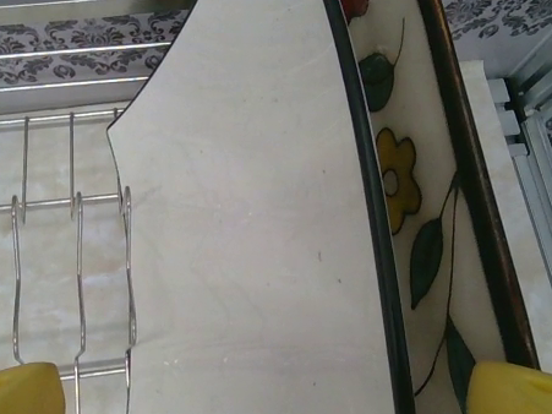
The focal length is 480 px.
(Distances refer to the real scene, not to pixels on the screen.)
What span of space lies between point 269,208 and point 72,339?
0.200 metres

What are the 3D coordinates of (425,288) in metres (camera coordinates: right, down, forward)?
(0.043, 0.023, 0.140)

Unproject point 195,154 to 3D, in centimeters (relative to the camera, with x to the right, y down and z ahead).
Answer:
(-3.9, -2.5, 23.1)

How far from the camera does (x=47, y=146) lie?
13.46 inches

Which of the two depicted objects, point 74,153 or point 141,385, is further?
point 74,153

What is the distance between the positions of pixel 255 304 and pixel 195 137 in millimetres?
86

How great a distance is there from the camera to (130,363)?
30.0cm

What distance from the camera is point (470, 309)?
123 millimetres

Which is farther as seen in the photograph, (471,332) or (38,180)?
(38,180)

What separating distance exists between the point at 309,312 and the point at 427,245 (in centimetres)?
4.5

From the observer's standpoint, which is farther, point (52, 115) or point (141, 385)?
point (52, 115)

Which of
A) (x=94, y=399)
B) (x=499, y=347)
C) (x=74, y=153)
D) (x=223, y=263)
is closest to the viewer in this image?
(x=499, y=347)

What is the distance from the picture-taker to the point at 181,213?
0.816ft

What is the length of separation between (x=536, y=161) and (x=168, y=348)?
32.7 centimetres

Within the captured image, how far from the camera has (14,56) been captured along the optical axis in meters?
0.275

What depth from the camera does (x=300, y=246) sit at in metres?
0.162

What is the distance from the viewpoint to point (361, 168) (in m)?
0.120

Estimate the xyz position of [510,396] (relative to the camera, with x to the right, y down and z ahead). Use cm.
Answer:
(3.9, 3.2, 8.1)

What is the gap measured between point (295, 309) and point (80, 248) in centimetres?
20.8

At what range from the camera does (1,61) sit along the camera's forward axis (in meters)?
0.294

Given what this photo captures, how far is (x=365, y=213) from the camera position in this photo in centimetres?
12.4

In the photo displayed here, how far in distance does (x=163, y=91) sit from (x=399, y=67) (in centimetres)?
14.1

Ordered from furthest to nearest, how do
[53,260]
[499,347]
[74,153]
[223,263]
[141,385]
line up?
[74,153] > [53,260] > [141,385] > [223,263] > [499,347]
